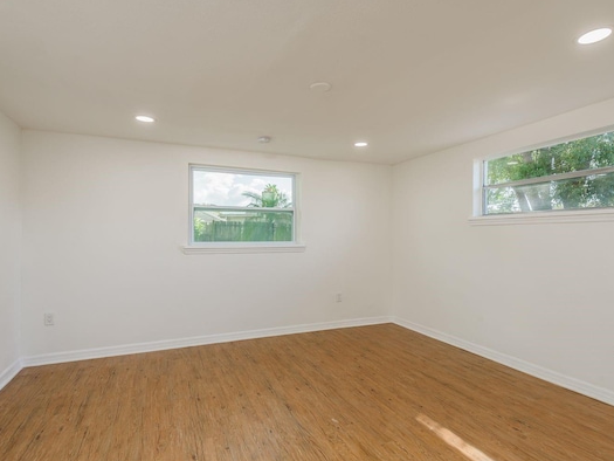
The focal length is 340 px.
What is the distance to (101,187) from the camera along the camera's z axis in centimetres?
364

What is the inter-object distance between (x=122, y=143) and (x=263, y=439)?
10.7 feet

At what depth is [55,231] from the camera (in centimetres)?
348

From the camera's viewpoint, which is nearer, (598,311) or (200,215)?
(598,311)

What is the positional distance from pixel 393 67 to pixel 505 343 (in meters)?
2.86

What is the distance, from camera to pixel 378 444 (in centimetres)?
208

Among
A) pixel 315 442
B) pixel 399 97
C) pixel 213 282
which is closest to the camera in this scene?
pixel 315 442

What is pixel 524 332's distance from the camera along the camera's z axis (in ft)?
10.4

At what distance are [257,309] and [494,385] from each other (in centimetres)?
265

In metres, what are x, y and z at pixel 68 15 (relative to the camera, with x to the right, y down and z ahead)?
(-1.13, -1.02, 1.65)

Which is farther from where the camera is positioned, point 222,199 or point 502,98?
point 222,199

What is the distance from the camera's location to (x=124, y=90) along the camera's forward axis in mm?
2487

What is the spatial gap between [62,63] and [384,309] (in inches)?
176

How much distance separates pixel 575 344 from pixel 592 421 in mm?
663

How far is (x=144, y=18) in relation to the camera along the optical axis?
1660 mm

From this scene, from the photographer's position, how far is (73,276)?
3.53m

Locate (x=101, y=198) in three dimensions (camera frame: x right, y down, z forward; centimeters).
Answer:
(-218, -34, 364)

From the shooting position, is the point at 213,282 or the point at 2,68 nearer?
the point at 2,68

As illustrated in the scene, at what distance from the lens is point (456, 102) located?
8.73 ft

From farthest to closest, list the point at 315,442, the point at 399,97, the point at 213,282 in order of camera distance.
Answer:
the point at 213,282
the point at 399,97
the point at 315,442

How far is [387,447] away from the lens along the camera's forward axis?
6.71 ft

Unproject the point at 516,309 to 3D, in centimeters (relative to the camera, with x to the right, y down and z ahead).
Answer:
(204, 77, 325)

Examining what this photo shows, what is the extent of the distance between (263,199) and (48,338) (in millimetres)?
2711
